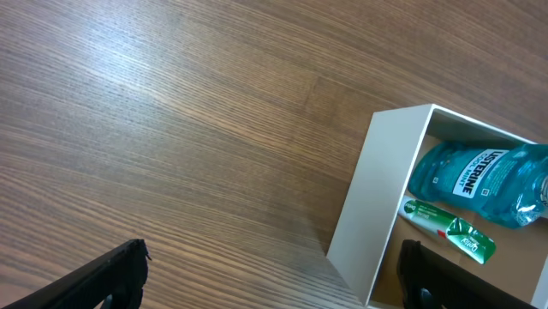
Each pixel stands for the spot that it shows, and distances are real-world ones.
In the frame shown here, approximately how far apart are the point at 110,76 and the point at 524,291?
48.0 cm

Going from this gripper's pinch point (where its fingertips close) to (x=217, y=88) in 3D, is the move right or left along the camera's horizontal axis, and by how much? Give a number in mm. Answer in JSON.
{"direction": "left", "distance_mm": 62}

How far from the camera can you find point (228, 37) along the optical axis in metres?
0.307

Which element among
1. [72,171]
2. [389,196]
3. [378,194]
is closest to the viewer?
[389,196]

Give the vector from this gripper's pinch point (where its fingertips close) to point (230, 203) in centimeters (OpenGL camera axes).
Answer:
(-4.8, -2.2, -22.2)

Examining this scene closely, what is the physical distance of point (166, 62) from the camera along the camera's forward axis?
11.77 inches

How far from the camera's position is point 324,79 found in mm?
325

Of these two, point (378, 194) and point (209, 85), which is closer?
point (378, 194)

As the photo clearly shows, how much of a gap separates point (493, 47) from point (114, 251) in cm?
46.0

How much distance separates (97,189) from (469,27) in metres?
0.483

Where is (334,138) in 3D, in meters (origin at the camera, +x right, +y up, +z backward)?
(0.071, 0.020, -0.330)

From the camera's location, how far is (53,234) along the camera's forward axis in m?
0.292

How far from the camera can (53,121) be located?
0.937ft

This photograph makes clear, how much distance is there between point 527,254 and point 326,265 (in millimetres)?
209

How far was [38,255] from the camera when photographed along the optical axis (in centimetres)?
29.1

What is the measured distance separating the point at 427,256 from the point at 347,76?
28.1 cm

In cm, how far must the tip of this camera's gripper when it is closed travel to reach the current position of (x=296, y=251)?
25.1

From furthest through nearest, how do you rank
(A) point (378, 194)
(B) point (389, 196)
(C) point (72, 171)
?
(C) point (72, 171), (A) point (378, 194), (B) point (389, 196)

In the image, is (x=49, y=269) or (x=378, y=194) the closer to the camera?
(x=378, y=194)

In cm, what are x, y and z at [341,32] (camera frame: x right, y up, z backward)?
(7.9, 14.4, -32.5)

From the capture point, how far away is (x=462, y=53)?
34.9 cm

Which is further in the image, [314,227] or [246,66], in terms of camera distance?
[314,227]

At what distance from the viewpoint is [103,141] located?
294 millimetres

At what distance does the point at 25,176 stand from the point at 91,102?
101 mm

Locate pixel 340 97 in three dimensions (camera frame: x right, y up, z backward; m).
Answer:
(0.078, 0.068, -0.329)

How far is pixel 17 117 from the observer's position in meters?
0.281

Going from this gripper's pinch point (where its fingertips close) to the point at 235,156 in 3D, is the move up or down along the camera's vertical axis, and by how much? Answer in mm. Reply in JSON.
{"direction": "up", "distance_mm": 32}
